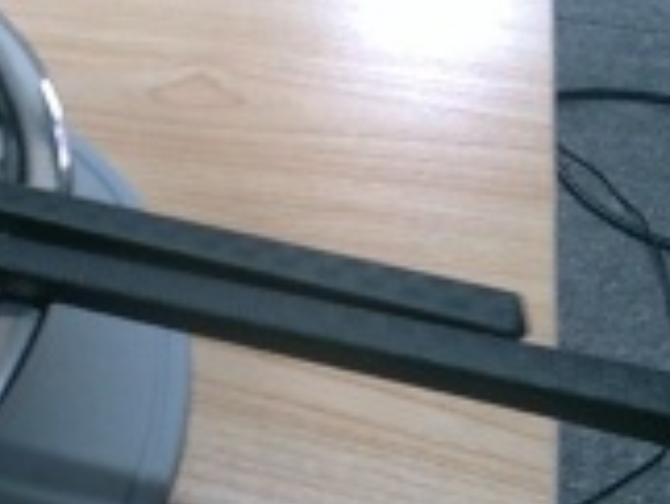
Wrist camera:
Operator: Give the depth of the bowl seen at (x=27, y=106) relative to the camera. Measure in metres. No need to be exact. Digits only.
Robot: 0.13
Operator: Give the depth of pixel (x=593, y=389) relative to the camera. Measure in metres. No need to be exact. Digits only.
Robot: 0.09
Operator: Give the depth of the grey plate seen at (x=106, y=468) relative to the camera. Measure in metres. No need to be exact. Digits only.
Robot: 0.14
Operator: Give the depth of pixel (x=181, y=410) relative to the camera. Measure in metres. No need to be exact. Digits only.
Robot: 0.15
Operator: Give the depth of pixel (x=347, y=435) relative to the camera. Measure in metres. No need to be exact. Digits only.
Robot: 0.15
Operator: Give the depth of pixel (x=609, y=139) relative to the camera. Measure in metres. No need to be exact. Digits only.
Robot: 1.14
